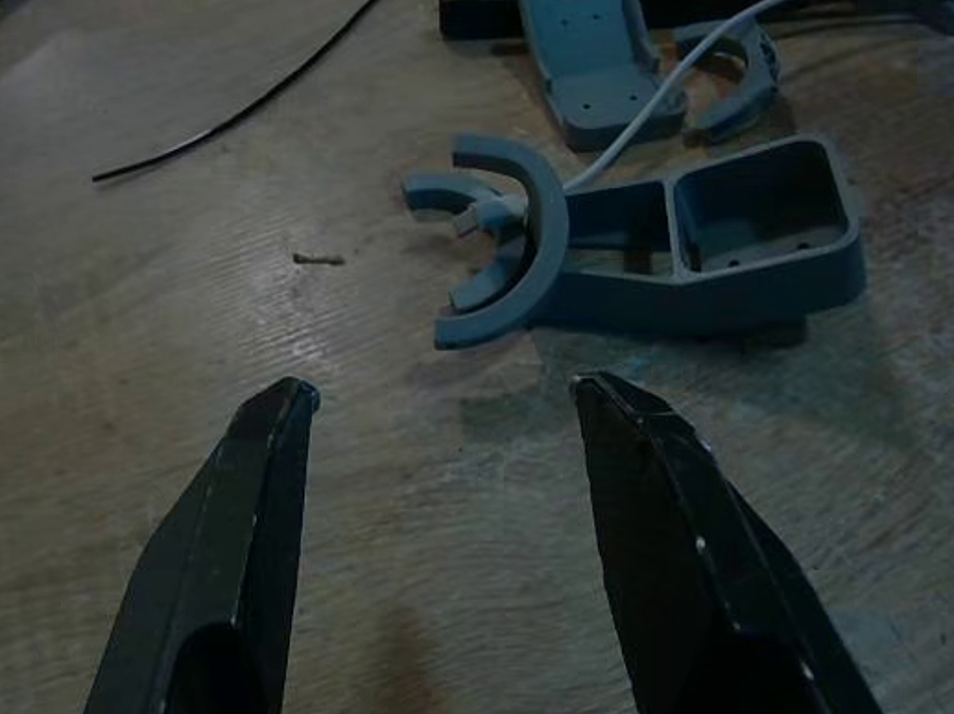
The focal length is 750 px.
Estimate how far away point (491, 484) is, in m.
0.186
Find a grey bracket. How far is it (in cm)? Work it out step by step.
Pixel: (589, 37)
Edges: (543, 74), (649, 37)
Size in pixels = √((649 − 543)² + (74 − 37)²) = 112 px
Actual size ≈ 4.1 cm
Depth = focal length × actual size / size in pixels = 750 × 4.1 / 112 = 27.5 cm
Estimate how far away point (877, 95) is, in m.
0.262
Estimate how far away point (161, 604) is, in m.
0.066
